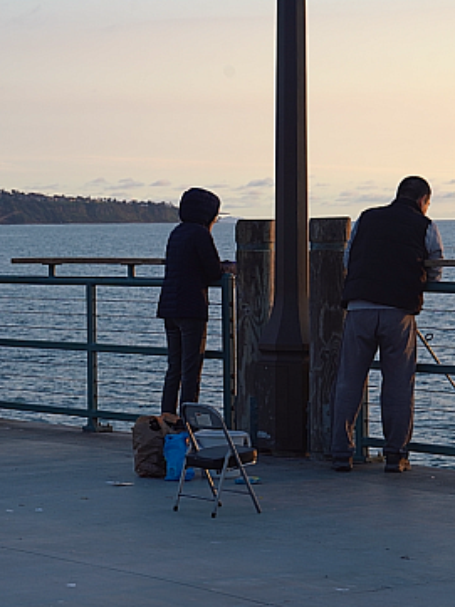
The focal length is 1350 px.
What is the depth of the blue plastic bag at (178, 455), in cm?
808.6
